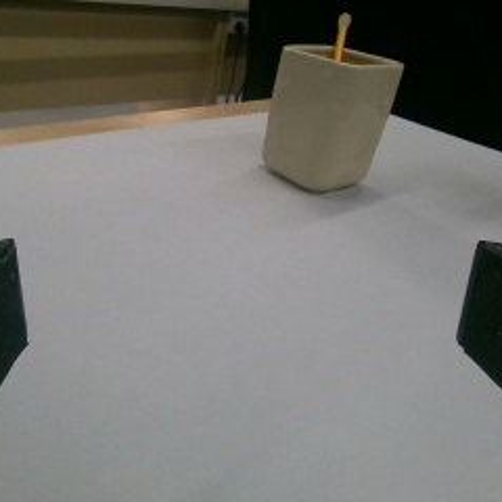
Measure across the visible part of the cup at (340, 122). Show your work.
Physical span ≈ 9.9 cm
Opposite edges: (271, 105), (382, 133)
Span in the image = √((382 - 271)² + (133 - 105)²) = 114 px
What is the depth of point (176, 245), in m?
0.304
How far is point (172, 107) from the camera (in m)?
1.996
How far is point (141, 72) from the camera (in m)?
1.819
